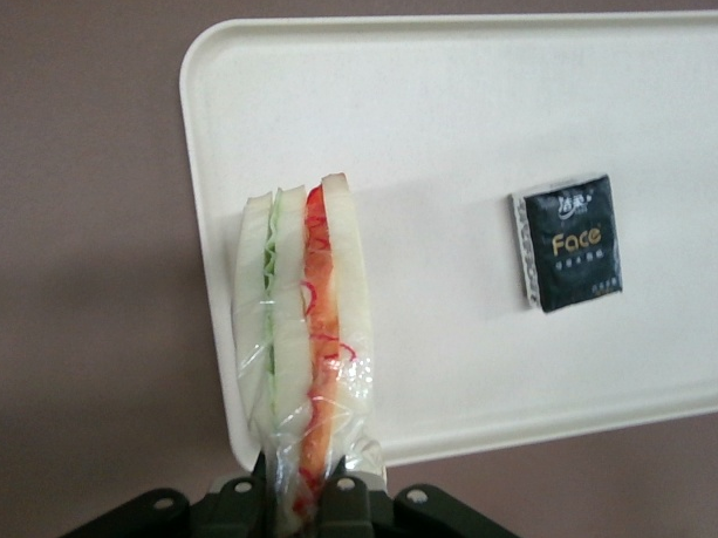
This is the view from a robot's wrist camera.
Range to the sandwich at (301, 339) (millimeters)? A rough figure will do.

149 mm

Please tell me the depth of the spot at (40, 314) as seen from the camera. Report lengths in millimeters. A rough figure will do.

259 mm

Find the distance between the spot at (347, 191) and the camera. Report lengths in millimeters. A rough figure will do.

176 mm

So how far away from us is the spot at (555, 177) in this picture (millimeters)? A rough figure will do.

286 mm

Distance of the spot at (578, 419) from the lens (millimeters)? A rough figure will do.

319 mm

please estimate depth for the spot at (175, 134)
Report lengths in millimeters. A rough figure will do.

252 mm

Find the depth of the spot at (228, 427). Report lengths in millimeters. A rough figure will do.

282 mm

